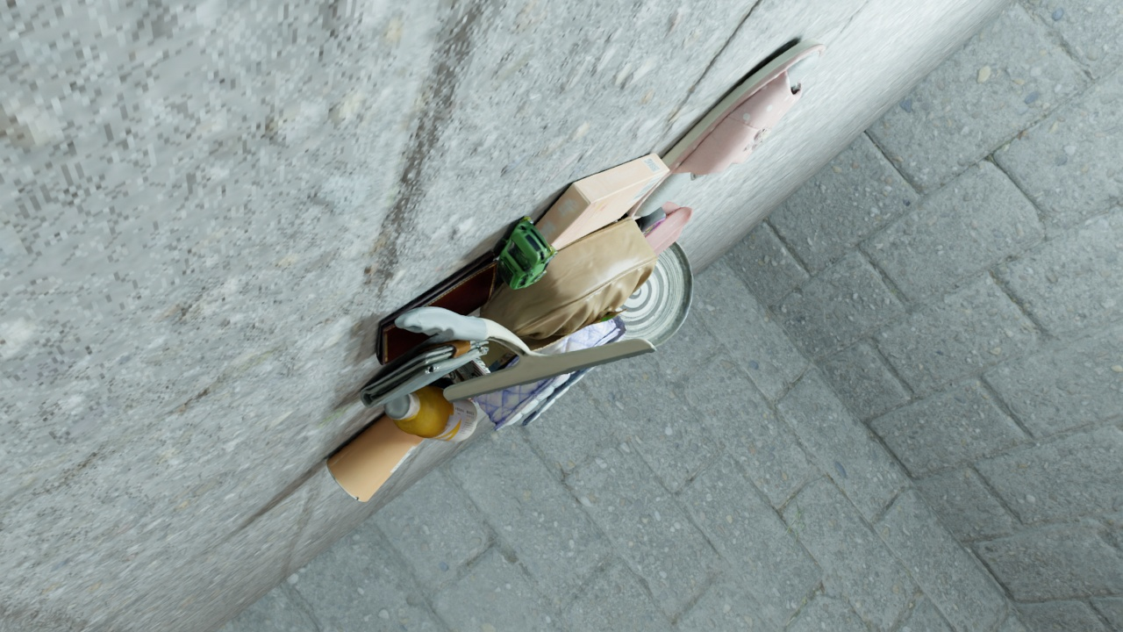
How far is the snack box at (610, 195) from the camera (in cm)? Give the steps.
Endpoints: (538, 231), (666, 166)
Real size ≈ 13.9 cm
Size in the image = √((666 − 538)² + (231 − 166)²) = 144 px
Focal length ≈ 810 px
Depth = focal length × real size / size in the image = 810 × 13.9 / 144 = 78.2 cm
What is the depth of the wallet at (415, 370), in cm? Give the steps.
Endpoints: (364, 405), (485, 342)
Real size ≈ 15.0 cm
Size in the image = √((485 − 364)² + (405 − 342)²) = 136 px
Depth = focal length × real size / size in the image = 810 × 15.0 / 136 = 89.3 cm
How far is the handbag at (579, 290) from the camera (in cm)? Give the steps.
Endpoints: (483, 318), (636, 222)
Real size ≈ 19.4 cm
Size in the image = √((636 − 483)² + (318 − 222)²) = 181 px
Depth = focal length × real size / size in the image = 810 × 19.4 / 181 = 86.8 cm
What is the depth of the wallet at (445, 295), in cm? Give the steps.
Endpoints: (375, 348), (496, 270)
Real size ≈ 13.0 cm
Size in the image = √((496 − 375)² + (348 − 270)²) = 144 px
Depth = focal length × real size / size in the image = 810 × 13.0 / 144 = 73.1 cm
